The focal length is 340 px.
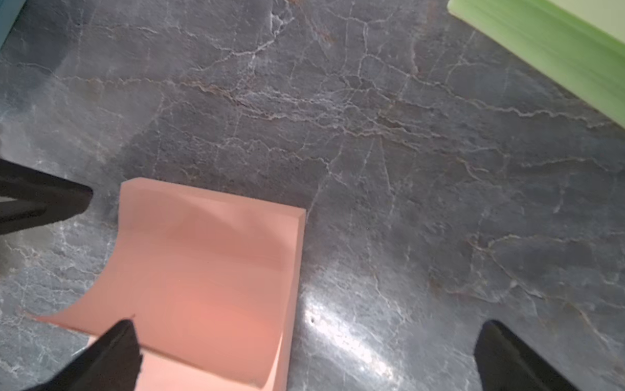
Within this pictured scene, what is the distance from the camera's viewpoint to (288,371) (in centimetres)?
15.6

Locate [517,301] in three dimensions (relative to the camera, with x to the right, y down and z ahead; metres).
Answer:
(0.073, 0.034, 0.131)

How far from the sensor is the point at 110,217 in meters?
0.164

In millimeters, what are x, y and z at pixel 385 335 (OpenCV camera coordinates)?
(29, 50, 144)

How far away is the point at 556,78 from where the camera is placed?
0.367 ft

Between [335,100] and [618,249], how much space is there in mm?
107

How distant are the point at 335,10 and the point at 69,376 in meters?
0.129

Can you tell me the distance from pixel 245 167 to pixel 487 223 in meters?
0.095

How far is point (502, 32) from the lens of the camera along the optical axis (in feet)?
0.361

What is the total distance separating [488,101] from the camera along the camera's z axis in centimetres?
12.2

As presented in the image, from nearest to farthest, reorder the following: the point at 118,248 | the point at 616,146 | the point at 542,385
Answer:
the point at 542,385 < the point at 616,146 < the point at 118,248

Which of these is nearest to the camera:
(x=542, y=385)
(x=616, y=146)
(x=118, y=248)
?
(x=542, y=385)

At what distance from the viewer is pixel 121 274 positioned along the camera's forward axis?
154 mm

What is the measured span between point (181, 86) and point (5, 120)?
10.3 cm

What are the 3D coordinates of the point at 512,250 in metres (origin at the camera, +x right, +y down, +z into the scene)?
(0.071, 0.017, 0.129)

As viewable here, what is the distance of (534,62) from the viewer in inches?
4.41

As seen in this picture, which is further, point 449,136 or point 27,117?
point 27,117

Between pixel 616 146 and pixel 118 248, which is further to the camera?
pixel 118 248

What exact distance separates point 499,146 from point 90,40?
0.593 ft

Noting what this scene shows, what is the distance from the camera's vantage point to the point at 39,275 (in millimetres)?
178

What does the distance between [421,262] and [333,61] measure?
0.079m

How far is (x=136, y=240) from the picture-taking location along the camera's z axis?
6.10 inches

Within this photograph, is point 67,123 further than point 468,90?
Yes
